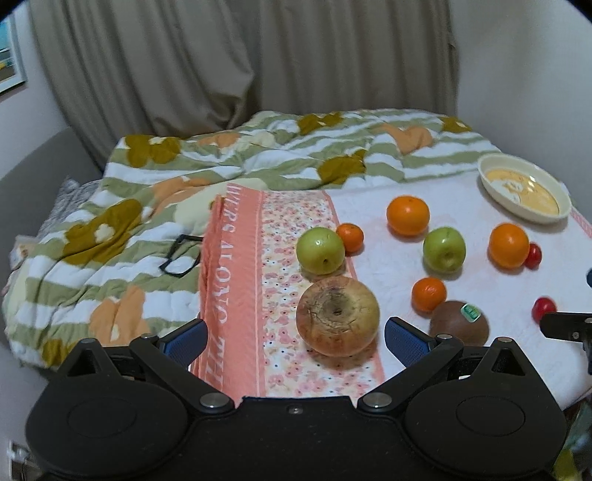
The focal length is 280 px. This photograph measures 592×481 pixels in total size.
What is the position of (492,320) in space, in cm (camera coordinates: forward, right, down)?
(24.0, 21.4, 6.7)

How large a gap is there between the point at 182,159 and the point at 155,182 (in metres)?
0.134

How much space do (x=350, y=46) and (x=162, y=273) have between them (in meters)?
1.356

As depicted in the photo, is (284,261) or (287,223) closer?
(284,261)

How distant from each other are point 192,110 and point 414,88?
1245 mm

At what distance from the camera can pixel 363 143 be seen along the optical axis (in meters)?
0.923

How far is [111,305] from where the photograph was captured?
23.38 inches

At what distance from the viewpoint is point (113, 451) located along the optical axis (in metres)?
0.036

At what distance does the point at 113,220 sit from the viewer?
2.553 feet

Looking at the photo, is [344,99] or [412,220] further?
[344,99]

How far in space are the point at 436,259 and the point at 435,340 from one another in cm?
20.6

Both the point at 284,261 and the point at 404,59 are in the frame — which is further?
the point at 404,59

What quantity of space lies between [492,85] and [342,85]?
800 mm

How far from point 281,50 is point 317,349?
1.414 m

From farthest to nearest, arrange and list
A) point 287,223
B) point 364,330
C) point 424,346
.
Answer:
1. point 287,223
2. point 364,330
3. point 424,346

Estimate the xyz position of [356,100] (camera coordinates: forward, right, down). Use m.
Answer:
(1.335, 0.334, -0.874)

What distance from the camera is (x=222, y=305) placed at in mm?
311

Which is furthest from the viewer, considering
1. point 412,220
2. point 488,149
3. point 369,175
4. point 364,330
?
point 488,149

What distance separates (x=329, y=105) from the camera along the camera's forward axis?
136.1 cm

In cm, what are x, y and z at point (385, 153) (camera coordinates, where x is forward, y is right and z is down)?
(80.8, 28.5, -33.5)

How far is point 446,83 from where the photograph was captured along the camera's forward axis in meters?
1.135

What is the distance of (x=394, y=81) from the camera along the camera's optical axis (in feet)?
4.124

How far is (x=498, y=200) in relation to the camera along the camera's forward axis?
0.347m
